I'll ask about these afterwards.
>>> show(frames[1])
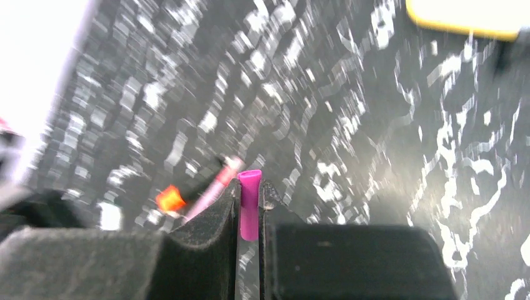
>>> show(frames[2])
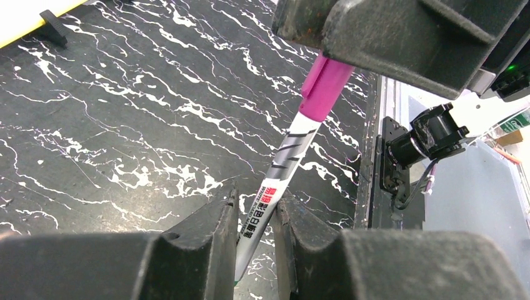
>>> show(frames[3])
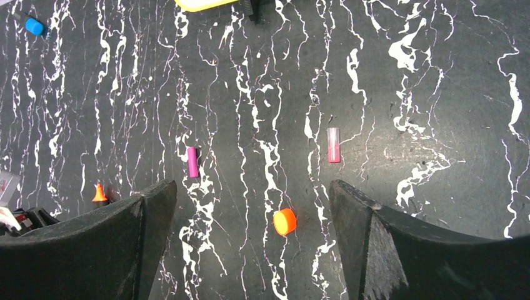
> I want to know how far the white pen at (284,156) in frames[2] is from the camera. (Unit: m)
0.107 m.
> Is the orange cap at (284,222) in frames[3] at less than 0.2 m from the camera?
No.
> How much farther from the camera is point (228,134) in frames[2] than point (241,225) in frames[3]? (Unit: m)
0.059 m.
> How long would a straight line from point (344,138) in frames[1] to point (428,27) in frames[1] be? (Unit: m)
0.148 m.
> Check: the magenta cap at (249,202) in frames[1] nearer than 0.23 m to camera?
Yes.
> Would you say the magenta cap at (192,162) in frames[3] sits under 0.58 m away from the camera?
Yes.
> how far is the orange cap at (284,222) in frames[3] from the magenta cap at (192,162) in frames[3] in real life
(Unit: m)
0.158 m.
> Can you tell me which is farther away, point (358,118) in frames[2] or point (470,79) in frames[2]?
Point (358,118) in frames[2].
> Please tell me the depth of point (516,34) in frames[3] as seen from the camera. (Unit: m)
0.256 m.
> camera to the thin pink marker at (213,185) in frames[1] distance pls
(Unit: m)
0.360 m.
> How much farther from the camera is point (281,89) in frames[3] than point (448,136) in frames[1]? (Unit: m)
0.076 m.
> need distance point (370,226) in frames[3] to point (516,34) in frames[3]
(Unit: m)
0.294 m.
